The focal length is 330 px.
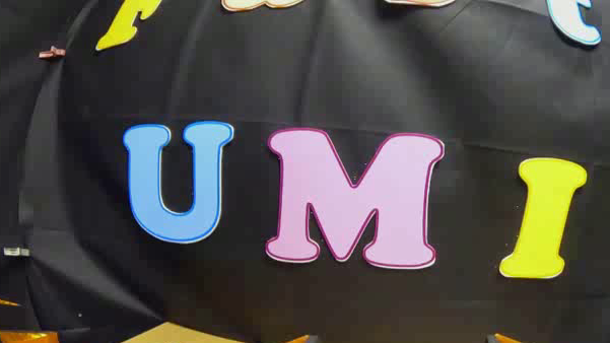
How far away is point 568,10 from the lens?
1.866ft

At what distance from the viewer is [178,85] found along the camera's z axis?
0.715 metres

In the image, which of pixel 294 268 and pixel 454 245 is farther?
pixel 294 268

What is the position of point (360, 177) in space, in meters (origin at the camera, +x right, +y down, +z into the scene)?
(0.108, 0.012, 0.630)

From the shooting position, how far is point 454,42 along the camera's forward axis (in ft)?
2.004

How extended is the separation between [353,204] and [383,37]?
1.360ft

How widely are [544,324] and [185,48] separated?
3.777 ft

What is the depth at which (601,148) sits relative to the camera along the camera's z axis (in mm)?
519

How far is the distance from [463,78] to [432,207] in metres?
0.317

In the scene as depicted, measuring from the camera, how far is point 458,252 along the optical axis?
59.3cm

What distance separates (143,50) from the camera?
2.449ft

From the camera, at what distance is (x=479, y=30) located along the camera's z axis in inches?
23.66

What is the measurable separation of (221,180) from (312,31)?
1.337ft

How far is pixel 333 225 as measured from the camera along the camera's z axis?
0.639 metres

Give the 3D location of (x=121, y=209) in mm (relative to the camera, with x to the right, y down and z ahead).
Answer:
(-492, 97, 759)

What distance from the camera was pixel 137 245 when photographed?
771 millimetres

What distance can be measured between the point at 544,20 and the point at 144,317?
143.0 cm

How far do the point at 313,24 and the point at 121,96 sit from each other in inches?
20.74

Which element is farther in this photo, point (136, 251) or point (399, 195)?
point (136, 251)

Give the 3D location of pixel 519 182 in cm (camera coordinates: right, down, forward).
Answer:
(43.5, 1.9, 56.6)

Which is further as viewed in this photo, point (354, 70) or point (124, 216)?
point (124, 216)
